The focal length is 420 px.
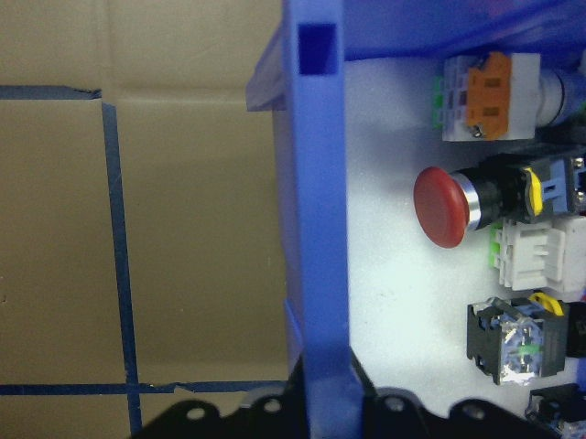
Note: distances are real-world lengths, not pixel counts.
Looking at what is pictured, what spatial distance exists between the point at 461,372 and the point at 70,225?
0.291 m

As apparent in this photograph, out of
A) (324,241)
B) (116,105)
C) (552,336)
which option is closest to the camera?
(324,241)

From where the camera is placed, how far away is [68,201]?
321 mm

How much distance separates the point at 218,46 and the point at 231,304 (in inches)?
7.75

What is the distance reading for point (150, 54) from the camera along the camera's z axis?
30.4cm

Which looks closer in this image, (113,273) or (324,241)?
(324,241)

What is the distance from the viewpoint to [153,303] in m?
0.339

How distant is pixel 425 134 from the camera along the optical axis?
0.658 ft

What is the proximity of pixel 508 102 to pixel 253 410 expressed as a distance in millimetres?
159

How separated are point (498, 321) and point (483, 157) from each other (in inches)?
3.14

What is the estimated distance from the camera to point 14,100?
0.306m

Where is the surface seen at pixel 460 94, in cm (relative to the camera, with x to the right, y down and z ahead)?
(7.0, -5.4, 18.2)

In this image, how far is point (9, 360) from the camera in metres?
0.344

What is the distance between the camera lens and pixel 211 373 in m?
0.352

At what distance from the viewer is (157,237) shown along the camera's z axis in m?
0.329

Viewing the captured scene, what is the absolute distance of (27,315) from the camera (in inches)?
13.26

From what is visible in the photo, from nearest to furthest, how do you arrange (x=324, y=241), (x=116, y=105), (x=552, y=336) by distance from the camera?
(x=324, y=241), (x=552, y=336), (x=116, y=105)

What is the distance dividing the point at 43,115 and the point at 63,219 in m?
0.078

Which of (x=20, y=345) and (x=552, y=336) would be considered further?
(x=20, y=345)

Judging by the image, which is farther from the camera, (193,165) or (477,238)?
(193,165)

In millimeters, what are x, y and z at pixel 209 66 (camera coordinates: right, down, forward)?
(-64, -111, 307)

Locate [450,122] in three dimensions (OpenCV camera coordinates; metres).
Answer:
(0.069, -0.043, 0.188)

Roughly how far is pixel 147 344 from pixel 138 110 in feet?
0.610
